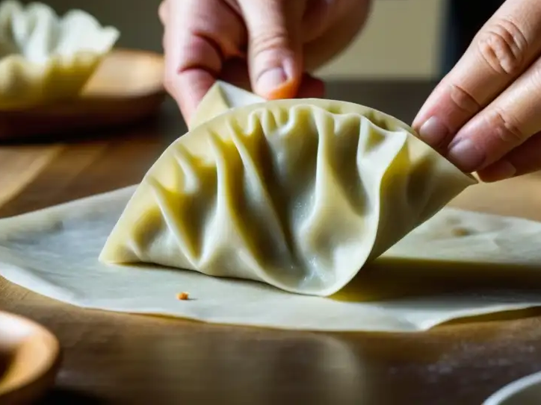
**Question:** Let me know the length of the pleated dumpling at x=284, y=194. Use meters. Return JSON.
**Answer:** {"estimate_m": 0.120}

